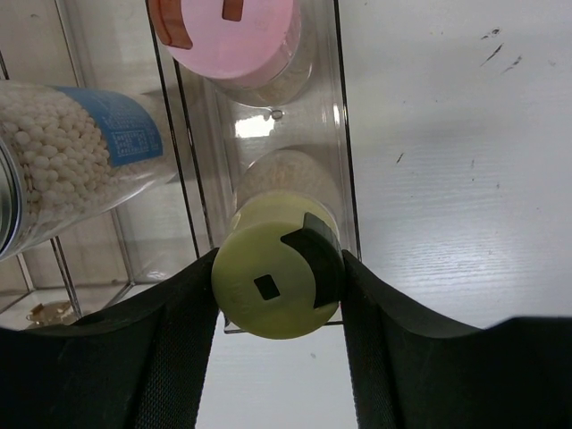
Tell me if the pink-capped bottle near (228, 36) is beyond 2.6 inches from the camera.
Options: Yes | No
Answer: Yes
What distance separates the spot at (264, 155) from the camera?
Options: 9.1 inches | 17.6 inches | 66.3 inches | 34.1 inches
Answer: 9.1 inches
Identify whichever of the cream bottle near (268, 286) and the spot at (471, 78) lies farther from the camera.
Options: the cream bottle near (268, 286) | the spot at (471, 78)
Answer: the spot at (471, 78)
